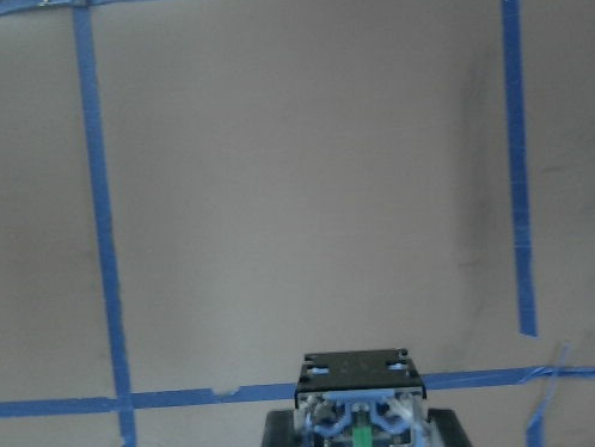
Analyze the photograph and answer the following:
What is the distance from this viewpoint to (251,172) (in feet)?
1.053

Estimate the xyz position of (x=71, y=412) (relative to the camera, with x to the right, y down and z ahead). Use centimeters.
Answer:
(-13.7, 11.5, 33.7)

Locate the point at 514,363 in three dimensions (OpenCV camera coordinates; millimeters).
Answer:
(126, 82, 316)

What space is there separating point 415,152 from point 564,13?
0.111 metres

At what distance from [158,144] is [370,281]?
0.146m

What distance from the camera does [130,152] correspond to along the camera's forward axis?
12.81 inches

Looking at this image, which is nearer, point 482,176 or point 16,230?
point 482,176

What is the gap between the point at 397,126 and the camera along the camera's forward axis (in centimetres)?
31.4

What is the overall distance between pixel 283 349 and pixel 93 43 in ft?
0.678

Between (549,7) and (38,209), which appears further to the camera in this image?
(38,209)

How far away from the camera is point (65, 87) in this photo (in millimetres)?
326

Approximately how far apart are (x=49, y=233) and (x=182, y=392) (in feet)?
0.401

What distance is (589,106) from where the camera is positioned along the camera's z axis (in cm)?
30.5

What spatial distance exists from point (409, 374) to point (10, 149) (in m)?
0.280

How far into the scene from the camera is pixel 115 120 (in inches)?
12.79

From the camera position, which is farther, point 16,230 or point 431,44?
point 16,230

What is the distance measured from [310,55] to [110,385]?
226 mm

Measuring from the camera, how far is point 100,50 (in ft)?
1.061

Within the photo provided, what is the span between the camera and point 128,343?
0.332 m

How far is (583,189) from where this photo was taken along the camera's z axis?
30.8cm

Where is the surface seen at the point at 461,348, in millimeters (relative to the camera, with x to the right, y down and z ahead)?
(96, 73, 318)
